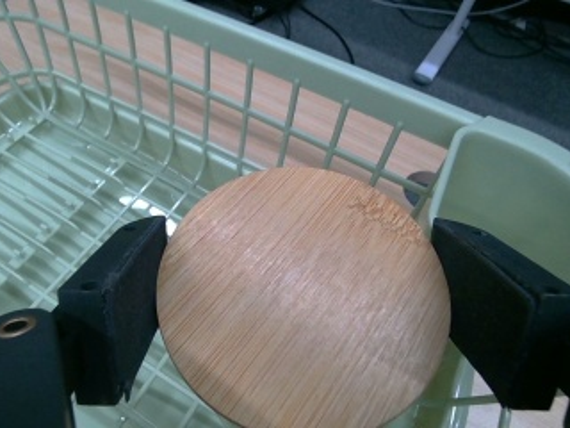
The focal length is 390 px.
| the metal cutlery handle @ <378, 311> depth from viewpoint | No metal cutlery handle in view. |
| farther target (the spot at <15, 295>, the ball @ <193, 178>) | Not in the image. |
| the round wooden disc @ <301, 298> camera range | 8.5 cm. |
